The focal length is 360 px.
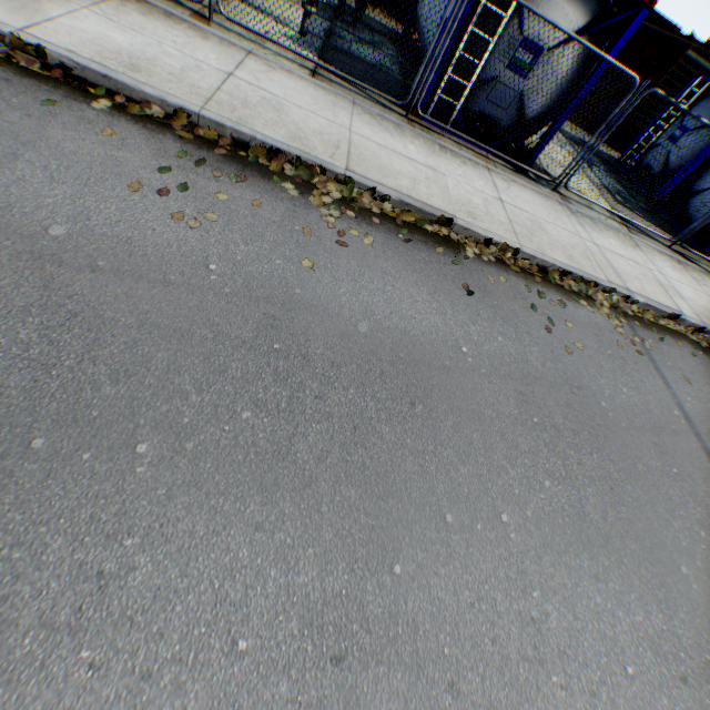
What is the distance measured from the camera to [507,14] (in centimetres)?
585

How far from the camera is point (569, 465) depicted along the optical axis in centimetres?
345

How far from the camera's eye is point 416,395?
3219mm

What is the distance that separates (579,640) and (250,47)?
8.81 m

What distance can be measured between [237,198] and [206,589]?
11.9 feet

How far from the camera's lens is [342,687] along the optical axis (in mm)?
1854

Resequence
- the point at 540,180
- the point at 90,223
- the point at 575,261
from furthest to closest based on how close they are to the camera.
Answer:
the point at 540,180, the point at 575,261, the point at 90,223

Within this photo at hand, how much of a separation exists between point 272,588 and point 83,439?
1.38 m

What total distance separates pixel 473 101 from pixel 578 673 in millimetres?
8744

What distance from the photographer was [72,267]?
2.66 metres

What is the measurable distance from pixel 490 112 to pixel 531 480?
747 cm

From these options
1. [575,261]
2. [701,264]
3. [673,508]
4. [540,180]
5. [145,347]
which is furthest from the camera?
[701,264]

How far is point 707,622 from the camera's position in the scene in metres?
2.98

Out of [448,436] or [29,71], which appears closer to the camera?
[448,436]

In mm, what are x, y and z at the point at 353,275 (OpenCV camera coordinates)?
(-18, -866, 3875)

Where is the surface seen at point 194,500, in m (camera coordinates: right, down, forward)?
(-0.94, 0.86, 2.09)

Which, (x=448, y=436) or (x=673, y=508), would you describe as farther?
(x=673, y=508)

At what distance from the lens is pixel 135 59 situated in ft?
14.4

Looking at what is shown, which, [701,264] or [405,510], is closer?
[405,510]

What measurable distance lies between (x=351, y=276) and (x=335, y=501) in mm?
2348

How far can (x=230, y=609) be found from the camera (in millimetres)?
1863

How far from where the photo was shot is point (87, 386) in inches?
87.5

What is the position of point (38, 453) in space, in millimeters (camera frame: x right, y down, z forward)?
(-1729, 536, 1938)
